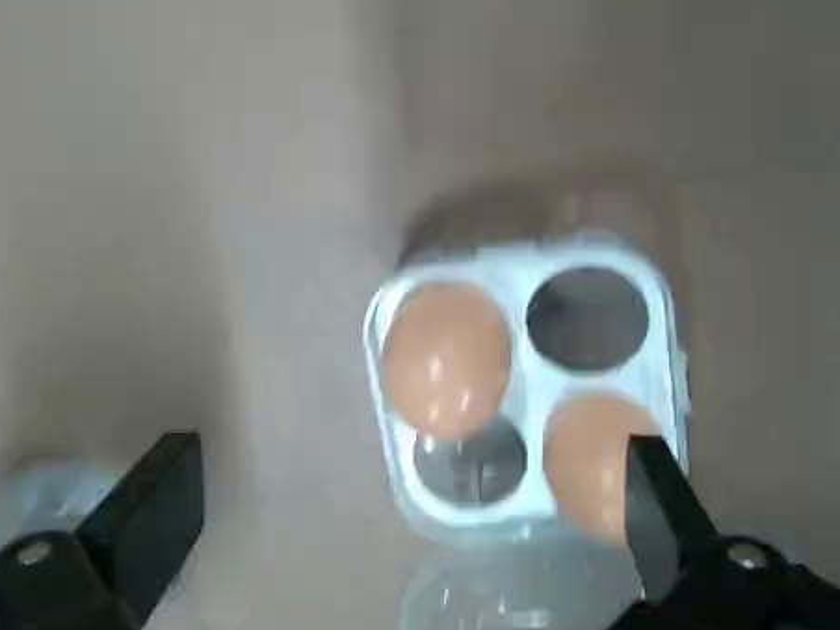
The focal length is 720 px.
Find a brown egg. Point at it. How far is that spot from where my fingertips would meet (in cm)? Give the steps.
Where the fingertips would meet: pixel (418, 447), depth ≈ 15.6 cm
Brown egg: pixel (446, 350), depth ≈ 22.6 cm
Ahead = object depth − fingertip depth = 22.6 − 15.6 = 7.0 cm
Right of the fingertips ≈ 0.5 cm
Down from the fingertips ≈ -0.8 cm
Total distance = √(ahead² + right² + down²) = √(7.0² + 0.5² + (-0.8)²) = 7.1 cm
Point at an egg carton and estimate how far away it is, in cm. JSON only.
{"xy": [476, 489], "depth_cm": 26.1}
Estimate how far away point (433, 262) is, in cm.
24.3
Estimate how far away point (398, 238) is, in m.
0.27
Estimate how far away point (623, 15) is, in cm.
25.1
